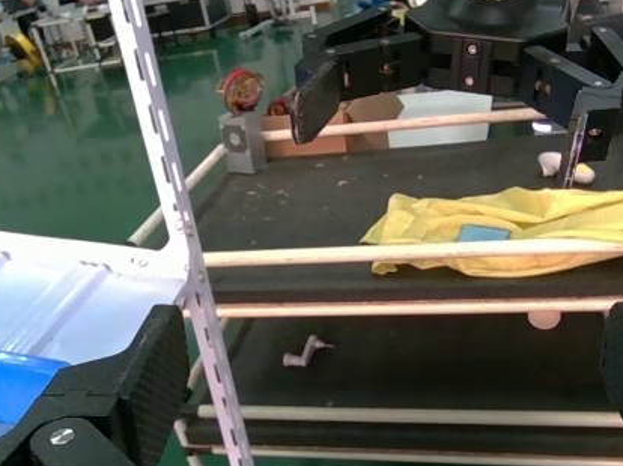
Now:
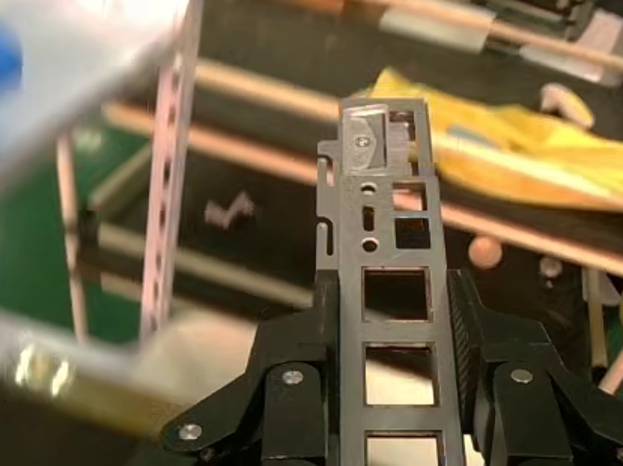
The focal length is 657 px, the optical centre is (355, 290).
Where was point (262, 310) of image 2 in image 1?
[354, 432]
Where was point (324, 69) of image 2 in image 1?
[341, 211]
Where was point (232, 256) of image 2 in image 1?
[314, 400]
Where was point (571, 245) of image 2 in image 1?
[602, 299]
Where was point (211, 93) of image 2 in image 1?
[250, 269]
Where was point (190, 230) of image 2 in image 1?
[273, 380]
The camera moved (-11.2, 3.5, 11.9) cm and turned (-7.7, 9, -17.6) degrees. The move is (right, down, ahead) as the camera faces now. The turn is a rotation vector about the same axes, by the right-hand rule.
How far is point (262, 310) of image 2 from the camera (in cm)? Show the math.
In image 1: (354, 432)
Lens distortion: small
Without the rotation = (354, 432) rotated by (7.7, -9, 17.6) degrees = (223, 322)
Parallax in x = 223 - 262 = -39 px
Pixels from centre = 223 - 355 = -132 px
Depth = (focal length * move right - pixels from centre * move ahead) / parallax = (657 * (-11.2) - (-132) * 11.9) / (-39) = (-7358.4 - (-1570.8)) / (-39) = -5787.6 / (-39) = 148.4 cm
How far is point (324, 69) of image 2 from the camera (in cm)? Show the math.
In image 1: (341, 211)
Lens distortion: small
Without the rotation = (341, 211) rotated by (7.7, -9, 17.6) degrees = (276, 102)
Parallax in x = 276 - 324 = -48 px
Pixels from centre = 276 - 355 = -79 px
Depth = (focal length * move right - pixels from centre * move ahead) / parallax = (657 * (-11.2) - (-79) * 11.9) / (-48) = (-7358.4 - (-940.1)) / (-48) = -6418.3 / (-48) = 133.7 cm
